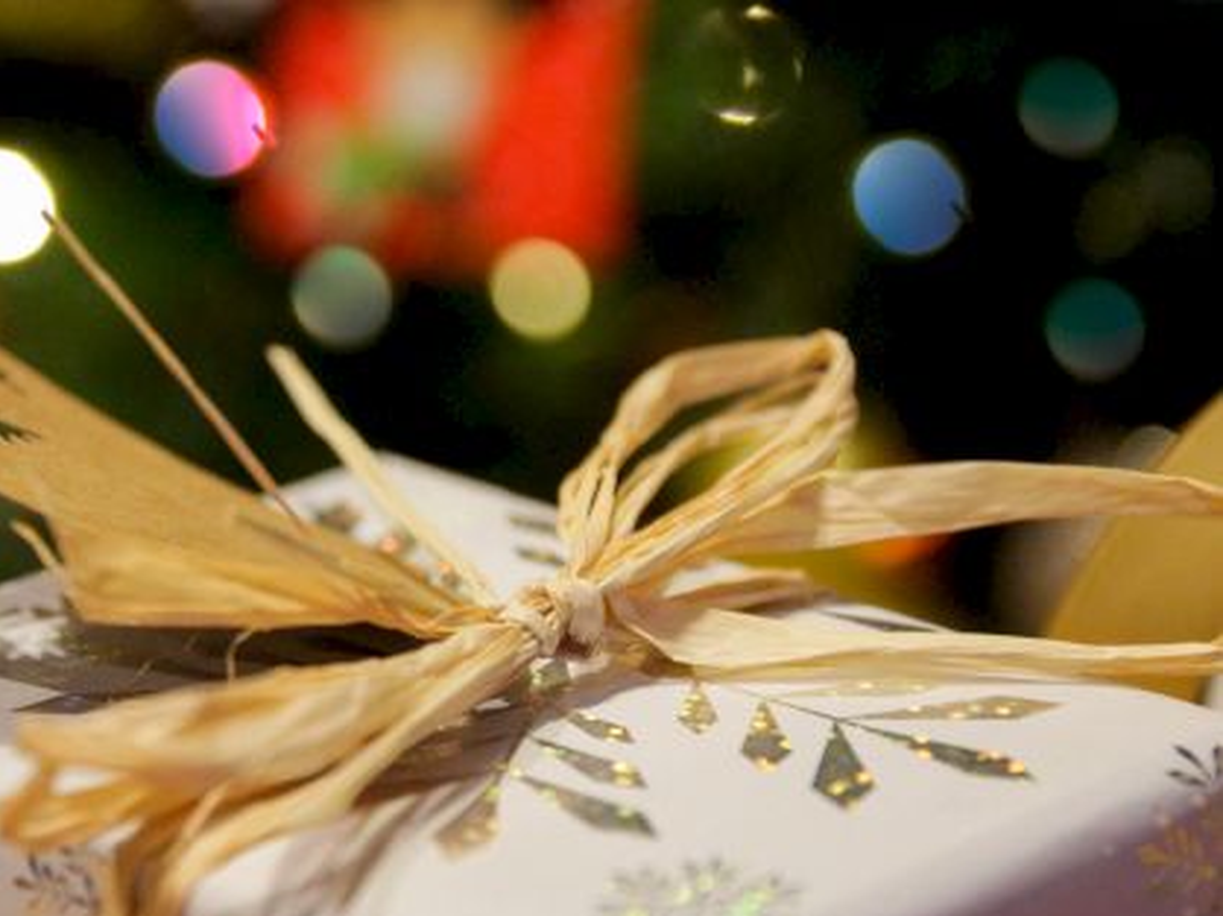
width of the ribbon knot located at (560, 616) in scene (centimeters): 1
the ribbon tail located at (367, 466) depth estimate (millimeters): 570
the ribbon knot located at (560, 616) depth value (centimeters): 53
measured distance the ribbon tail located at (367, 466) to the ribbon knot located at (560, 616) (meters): 0.06
